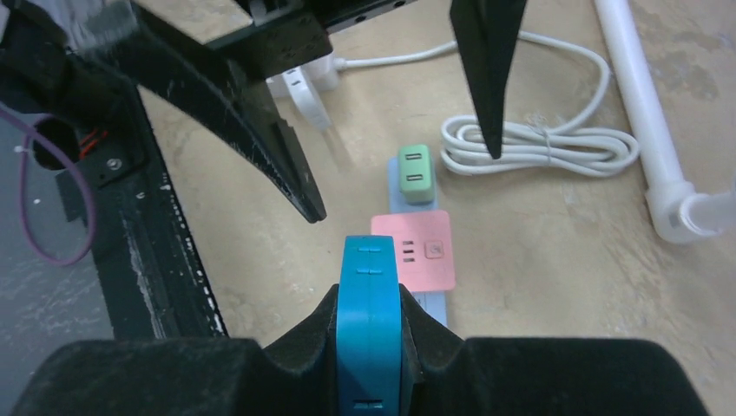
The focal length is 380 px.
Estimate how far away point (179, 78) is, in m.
0.126
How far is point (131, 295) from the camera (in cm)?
39.6
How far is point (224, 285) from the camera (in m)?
0.389
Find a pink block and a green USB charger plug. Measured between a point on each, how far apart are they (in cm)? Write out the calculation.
Pink block: pixel (420, 233), depth ≈ 27.9 cm
Green USB charger plug: pixel (415, 156), depth ≈ 30.6 cm
Gap across the image ≈ 6.1 cm
Depth gap = 30.6 − 27.9 = 2.7 cm
Straight-line distance = √(gap across the image² + depth gap²) = √(6.1² + 2.7²) = 6.7 cm
